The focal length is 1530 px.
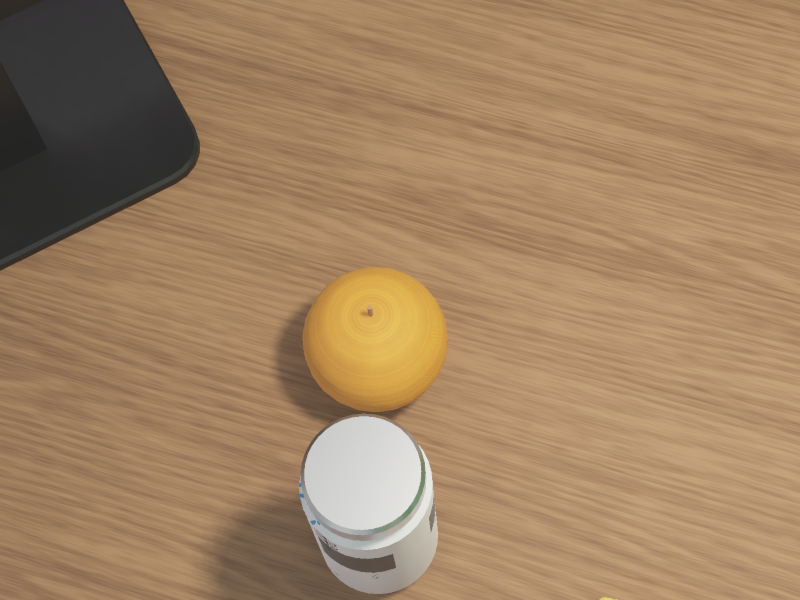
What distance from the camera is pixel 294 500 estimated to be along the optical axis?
826mm

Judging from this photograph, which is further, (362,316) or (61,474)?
(61,474)

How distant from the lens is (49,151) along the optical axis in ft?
2.96

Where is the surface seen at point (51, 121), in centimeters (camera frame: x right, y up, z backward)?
(-20.7, 10.6, -91.1)

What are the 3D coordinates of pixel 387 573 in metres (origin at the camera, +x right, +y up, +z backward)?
(-0.006, -0.135, -0.757)

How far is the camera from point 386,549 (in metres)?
0.71

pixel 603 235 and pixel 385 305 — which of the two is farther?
pixel 603 235

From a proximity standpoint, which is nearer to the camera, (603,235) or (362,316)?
(362,316)

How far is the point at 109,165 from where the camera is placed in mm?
898

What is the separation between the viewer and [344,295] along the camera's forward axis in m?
0.80

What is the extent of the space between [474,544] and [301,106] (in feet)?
0.93

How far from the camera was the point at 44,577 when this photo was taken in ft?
2.68

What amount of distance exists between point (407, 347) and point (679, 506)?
0.17 m

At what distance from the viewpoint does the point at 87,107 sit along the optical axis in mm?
914

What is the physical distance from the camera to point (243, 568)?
2.668 feet

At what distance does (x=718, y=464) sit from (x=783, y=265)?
124 millimetres

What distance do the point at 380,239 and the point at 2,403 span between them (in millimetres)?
231
